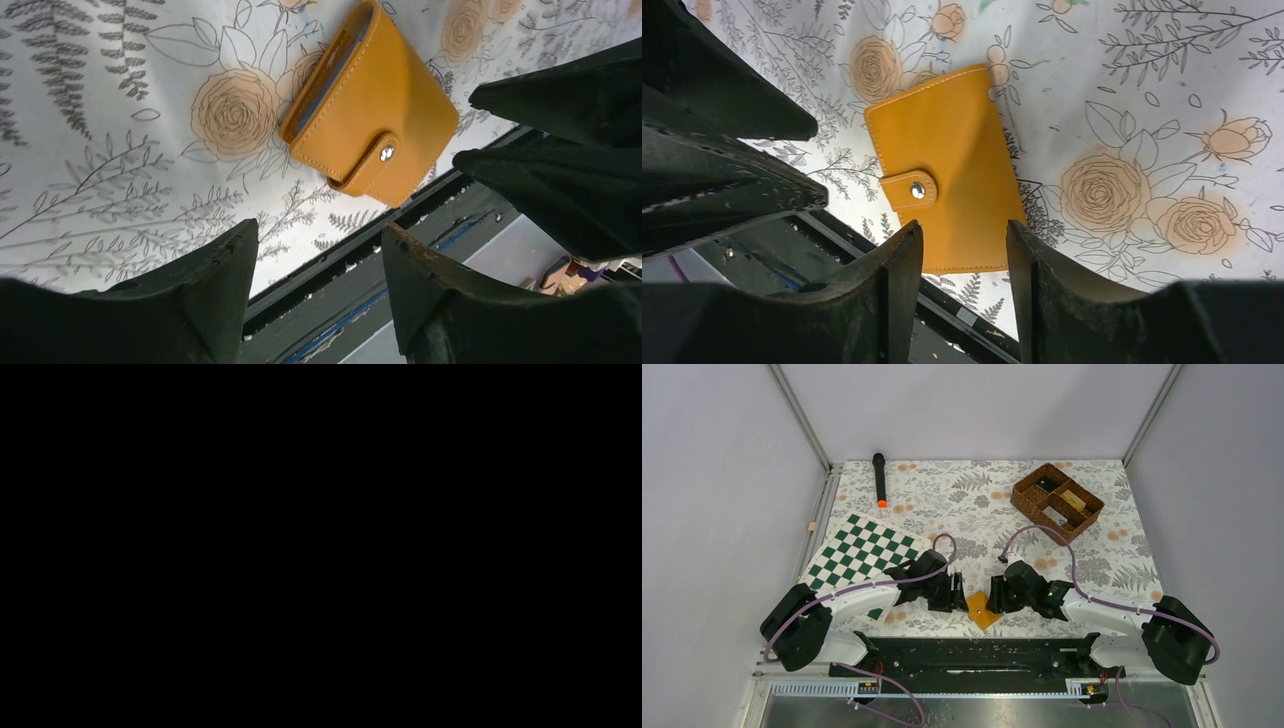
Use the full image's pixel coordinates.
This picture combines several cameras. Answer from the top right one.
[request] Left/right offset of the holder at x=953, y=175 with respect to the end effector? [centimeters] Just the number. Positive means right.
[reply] -0.6
